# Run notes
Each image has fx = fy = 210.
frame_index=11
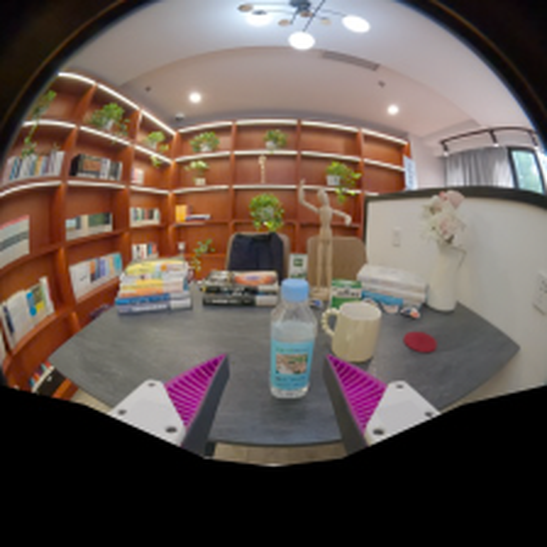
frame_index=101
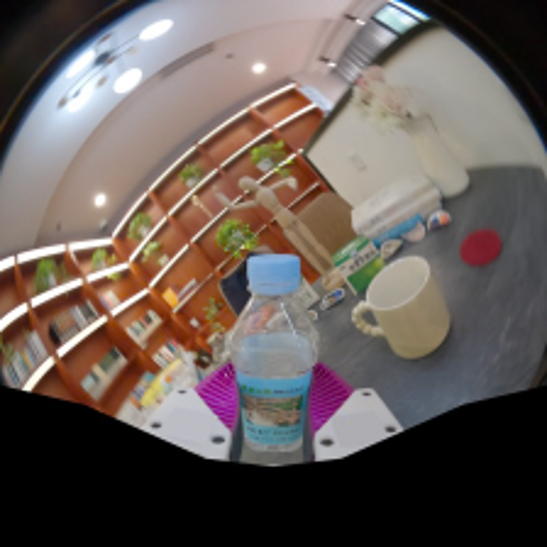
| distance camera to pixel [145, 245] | 2.30 m. |
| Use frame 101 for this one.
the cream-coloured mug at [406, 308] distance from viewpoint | 0.16 m. |
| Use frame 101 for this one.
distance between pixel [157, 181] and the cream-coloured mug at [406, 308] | 2.66 m. |
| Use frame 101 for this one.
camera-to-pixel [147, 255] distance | 2.24 m. |
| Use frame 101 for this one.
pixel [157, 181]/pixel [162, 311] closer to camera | Pixel [157, 181]. |
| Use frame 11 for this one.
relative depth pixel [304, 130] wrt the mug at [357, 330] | 1.92 m. |
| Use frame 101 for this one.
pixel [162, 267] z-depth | 2.43 m. |
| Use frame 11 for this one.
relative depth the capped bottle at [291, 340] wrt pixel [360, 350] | -0.11 m. |
